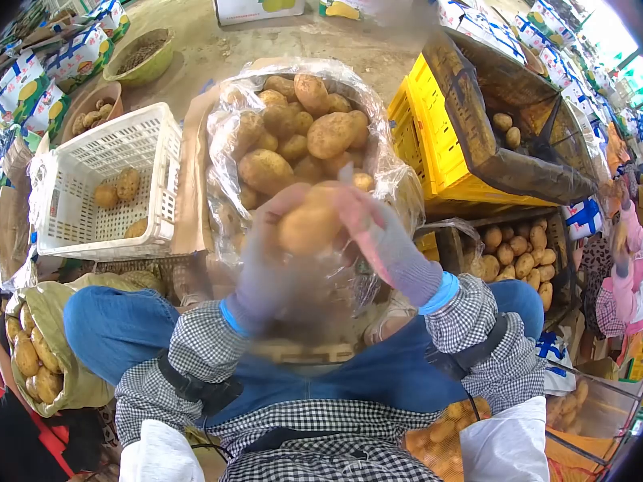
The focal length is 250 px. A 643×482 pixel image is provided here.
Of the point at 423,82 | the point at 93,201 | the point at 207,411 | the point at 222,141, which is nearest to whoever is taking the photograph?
the point at 207,411

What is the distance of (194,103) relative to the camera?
1.768ft

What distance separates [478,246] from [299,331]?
56.4cm

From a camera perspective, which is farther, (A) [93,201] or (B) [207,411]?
(A) [93,201]

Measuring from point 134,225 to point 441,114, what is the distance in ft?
3.165

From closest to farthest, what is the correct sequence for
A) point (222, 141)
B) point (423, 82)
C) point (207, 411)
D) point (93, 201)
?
1. point (207, 411)
2. point (222, 141)
3. point (423, 82)
4. point (93, 201)

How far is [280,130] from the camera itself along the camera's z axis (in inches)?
18.69

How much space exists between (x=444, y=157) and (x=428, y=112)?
15.8 cm

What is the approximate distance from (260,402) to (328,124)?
54.4cm

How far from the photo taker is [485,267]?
1.939 ft

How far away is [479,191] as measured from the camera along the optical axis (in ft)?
1.760

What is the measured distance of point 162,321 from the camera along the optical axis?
0.984 ft

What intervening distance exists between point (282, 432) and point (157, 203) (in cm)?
49.1

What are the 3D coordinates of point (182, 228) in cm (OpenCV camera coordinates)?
(-31.7, -2.8, 49.9)

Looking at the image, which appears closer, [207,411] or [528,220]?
[207,411]

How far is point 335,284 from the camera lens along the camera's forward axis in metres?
0.445

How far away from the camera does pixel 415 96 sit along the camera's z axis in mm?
593

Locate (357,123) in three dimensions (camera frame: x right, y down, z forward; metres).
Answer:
(0.084, -0.269, 0.515)

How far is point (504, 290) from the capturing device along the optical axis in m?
0.294

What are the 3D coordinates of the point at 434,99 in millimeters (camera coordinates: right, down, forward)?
(303, -375, 527)

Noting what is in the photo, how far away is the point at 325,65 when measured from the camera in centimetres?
43.7

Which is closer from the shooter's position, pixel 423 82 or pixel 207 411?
pixel 207 411

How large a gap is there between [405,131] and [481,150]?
37.6 centimetres
